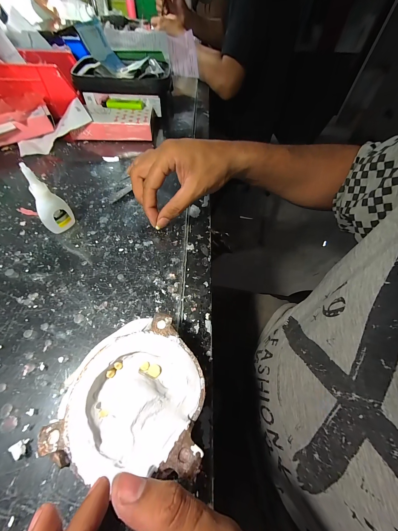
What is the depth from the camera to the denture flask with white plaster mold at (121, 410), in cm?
16.8
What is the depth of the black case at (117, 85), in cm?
42.8
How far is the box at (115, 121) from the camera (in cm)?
41.7
